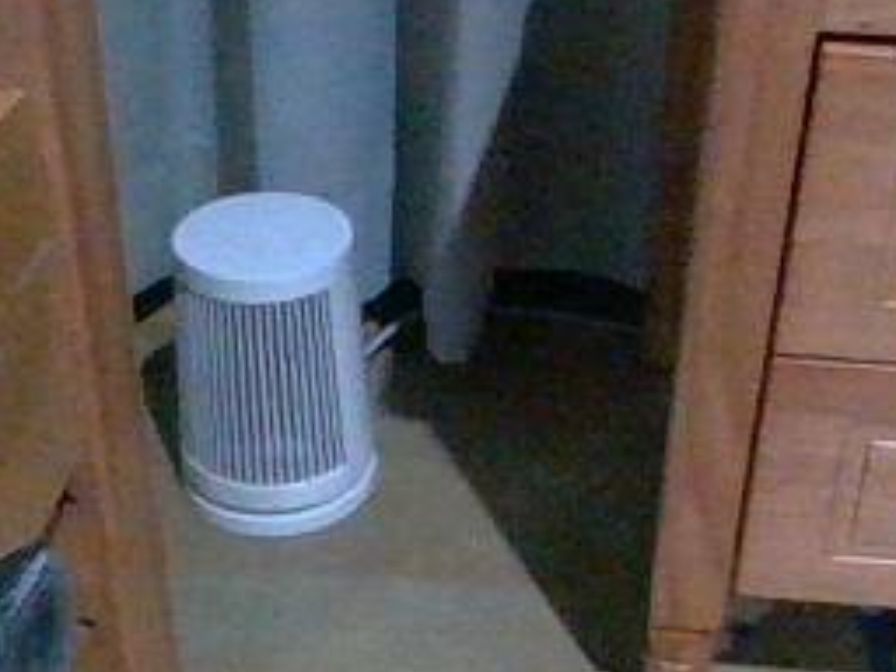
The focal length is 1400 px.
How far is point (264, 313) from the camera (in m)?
0.838
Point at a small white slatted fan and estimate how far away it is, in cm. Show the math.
Pixel: (274, 407)
Opposite edges: (267, 193), (283, 532)
Apparent span = √((283 - 267)² + (532 - 193)²) = 339 px
Real span ≈ 22.2 cm
Depth = focal length × real span / apparent span = 1400 × 22.2 / 339 = 91.7 cm
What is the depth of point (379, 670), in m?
0.821
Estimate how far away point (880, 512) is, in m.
0.683
